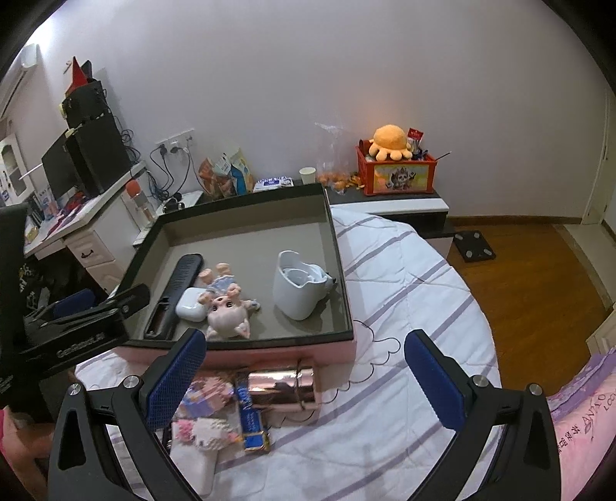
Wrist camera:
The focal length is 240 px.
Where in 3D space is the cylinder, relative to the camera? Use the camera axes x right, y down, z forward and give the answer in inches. (-0.6, 3.7, 6.3)
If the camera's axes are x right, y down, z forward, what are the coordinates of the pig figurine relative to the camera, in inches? (-2.9, 1.7, 8.7)
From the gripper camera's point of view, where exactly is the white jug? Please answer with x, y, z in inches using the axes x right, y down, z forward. (-0.2, 0.8, 8.3)
